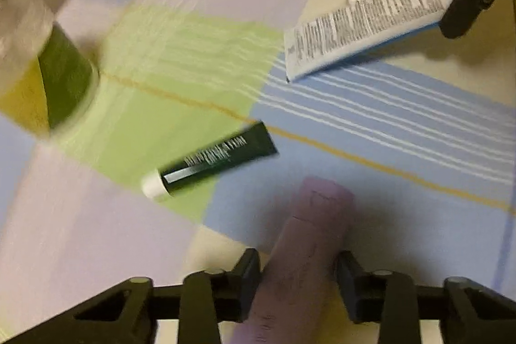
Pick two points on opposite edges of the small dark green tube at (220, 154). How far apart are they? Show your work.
True span ≈ 8.1 cm
Edges: (141, 185), (270, 136)
Apparent span = √((270 - 141)² + (185 - 136)²) = 138 px
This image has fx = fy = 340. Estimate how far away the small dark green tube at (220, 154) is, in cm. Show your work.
Depth = focal length · true span / apparent span = 340 · 8.1 / 138 = 20.0 cm
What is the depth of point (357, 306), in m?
0.10
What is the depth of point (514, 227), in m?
0.17
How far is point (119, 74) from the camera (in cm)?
23.2
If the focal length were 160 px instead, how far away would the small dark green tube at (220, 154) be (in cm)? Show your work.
Depth = focal length · true span / apparent span = 160 · 8.1 / 138 = 9.4 cm
